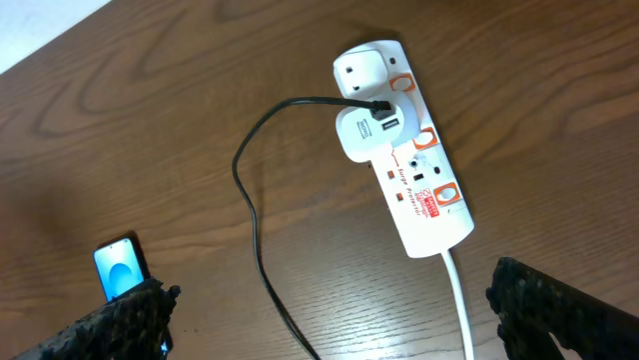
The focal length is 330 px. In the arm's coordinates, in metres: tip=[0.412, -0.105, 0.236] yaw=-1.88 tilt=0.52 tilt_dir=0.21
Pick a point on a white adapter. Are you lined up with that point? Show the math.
White adapter: at (395, 141)
Going straight down, the gripper lands at: (383, 216)
Gap right in the image ≈ 0.014 m
Gap up in the image ≈ 0.070 m
Image right, in the arm's axes = (cos(yaw), sin(yaw)) = (cos(-1.88), sin(-1.88)) = (-0.304, -0.953)
Image up, in the arm's axes = (-sin(yaw), cos(yaw)) = (0.953, -0.304)
Move = gap right × image right + gap up × image up = 0.014 × (-0.304, -0.953) + 0.070 × (0.953, -0.304) = (0.062, -0.035) m
New position = tip + move = (0.412, -0.105) + (0.062, -0.035) = (0.474, -0.140) m
Distance to move = √(0.062² + (-0.035)²) = 0.071 m
Lined up (within 0.02 m)? 0.071 ≥ 0.02, so no
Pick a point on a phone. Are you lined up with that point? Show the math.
Phone: at (121, 263)
Going straight down, the gripper lands at: (383, 216)
Gap right in the image ≈ -0.336 m
Gap up in the image ≈ -0.072 m
Image right, in the arm's axes = (cos(yaw), sin(yaw)) = (cos(-1.88), sin(-1.88)) = (-0.304, -0.953)
Image up, in the arm's axes = (-sin(yaw), cos(yaw)) = (0.953, -0.304)
Move = gap right × image right + gap up × image up = -0.336 × (-0.304, -0.953) + (-0.072) × (0.953, -0.304) = (0.034, 0.342) m
New position = tip + move = (0.412, -0.105) + (0.034, 0.342) = (0.446, 0.237) m
Distance to move = √(0.034² + 0.342²) = 0.344 m
Lined up (within 0.02 m)? 0.344 ≥ 0.02, so no
